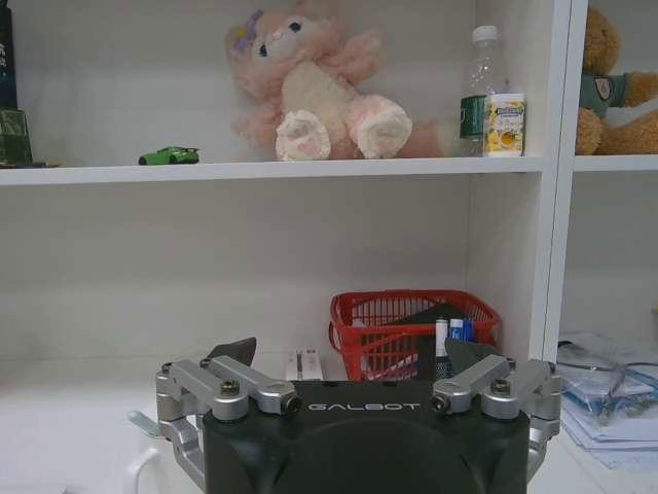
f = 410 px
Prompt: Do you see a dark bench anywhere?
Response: no

Prompt: Tell me if the surface at (352, 35) is beyond 29 centimeters from the camera.
Response: yes

Prompt: Which is the more distant of the surface at (351, 236) and the surface at (600, 457)?
Response: surface at (351, 236)

